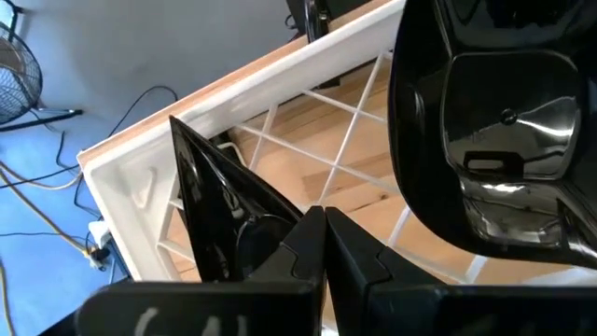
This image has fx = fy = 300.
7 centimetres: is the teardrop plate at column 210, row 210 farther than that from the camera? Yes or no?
Yes.

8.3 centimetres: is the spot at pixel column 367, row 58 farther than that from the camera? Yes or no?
Yes.

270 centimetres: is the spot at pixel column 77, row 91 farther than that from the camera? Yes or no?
No.

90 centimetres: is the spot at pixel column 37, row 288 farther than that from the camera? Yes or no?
Yes.

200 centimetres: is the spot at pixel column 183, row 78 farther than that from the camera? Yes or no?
No.

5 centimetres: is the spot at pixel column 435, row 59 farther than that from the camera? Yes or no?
Yes.

